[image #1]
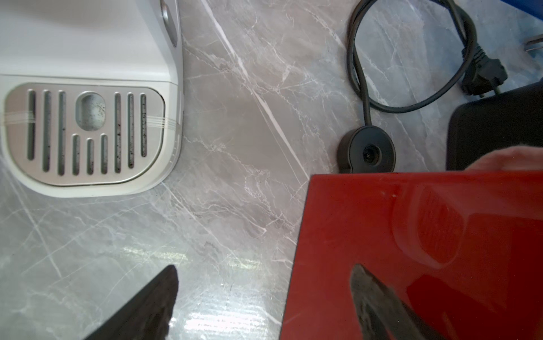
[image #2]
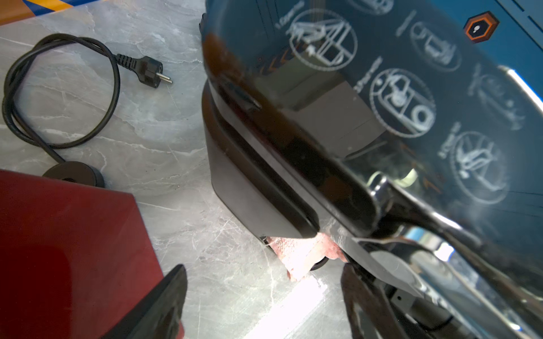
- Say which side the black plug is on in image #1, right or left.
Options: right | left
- right
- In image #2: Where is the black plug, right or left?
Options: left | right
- left
